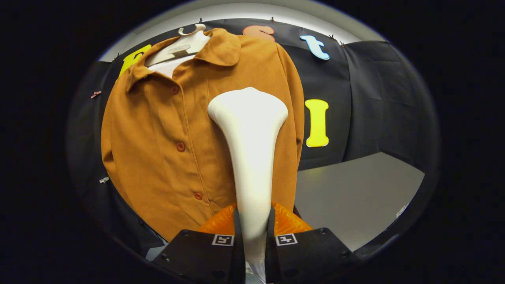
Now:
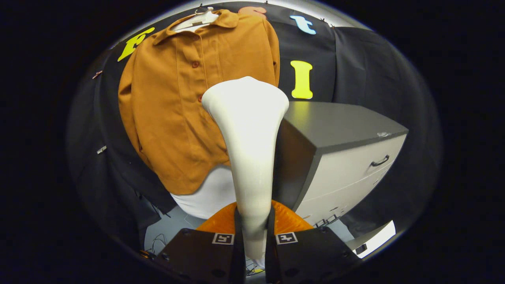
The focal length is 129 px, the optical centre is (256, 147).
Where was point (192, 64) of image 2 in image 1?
[174, 141]
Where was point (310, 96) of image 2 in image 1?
[325, 143]
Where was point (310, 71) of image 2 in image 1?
[326, 111]
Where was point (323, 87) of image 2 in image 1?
[339, 129]
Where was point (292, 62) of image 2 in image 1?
[307, 102]
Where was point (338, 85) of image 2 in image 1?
[354, 123]
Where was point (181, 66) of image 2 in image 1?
[161, 142]
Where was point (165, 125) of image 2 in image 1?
[161, 211]
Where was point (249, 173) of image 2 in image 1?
moved
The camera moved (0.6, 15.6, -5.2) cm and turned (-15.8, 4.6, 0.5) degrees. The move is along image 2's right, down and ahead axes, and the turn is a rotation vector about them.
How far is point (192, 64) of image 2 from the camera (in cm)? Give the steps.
In image 1: (174, 141)
Lens distortion: too large to triangulate
Estimated depth ≈ 19.8 cm
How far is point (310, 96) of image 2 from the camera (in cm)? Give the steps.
In image 1: (325, 143)
Lens distortion: too large to triangulate
Estimated depth ≈ 76.8 cm
